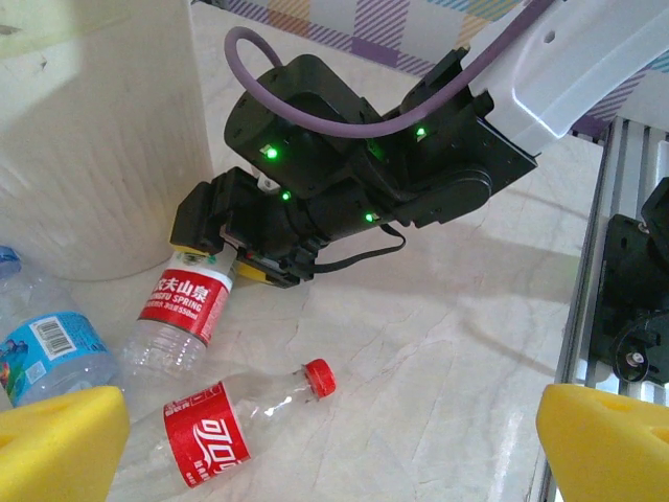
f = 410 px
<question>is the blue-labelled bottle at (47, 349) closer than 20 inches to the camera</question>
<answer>Yes</answer>
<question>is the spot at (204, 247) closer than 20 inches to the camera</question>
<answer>Yes</answer>
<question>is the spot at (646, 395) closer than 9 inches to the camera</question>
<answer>No</answer>
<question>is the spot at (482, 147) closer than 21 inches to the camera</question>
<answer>Yes</answer>
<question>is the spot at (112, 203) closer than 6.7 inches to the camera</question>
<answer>No</answer>
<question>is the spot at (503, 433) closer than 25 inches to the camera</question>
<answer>Yes</answer>
